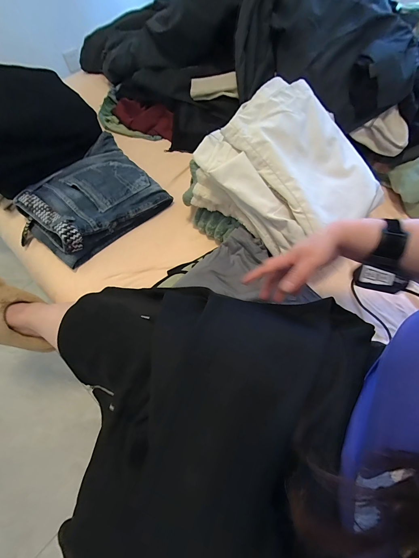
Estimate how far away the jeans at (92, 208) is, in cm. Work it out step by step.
Edge pixels: (23, 245), (135, 164)
True size ≈ 35.4 cm
Size in pixels = √((135 - 23)² + (245 - 164)²) = 138 px
Focal length ≈ 260 px
Depth = focal length × true size / size in pixels = 260 × 35.4 / 138 = 66.7 cm
